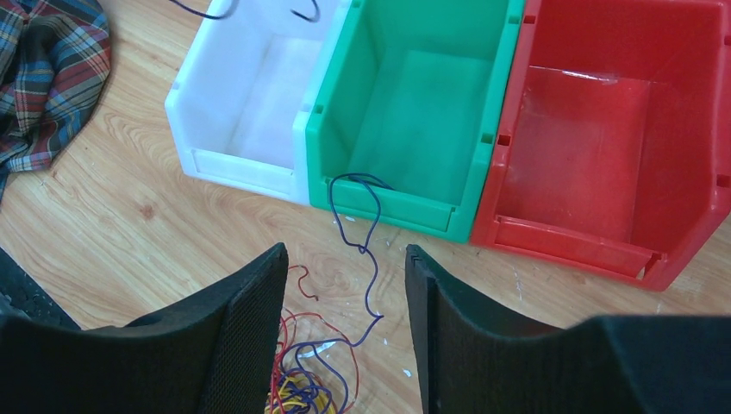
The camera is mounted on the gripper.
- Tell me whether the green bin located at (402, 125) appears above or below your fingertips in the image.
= above
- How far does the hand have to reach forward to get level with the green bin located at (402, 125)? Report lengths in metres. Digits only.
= 0.179
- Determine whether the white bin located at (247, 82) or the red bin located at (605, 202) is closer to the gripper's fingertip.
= red bin
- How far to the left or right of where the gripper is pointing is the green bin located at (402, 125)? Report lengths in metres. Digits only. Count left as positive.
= -0.040
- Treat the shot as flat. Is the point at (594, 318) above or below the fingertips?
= below
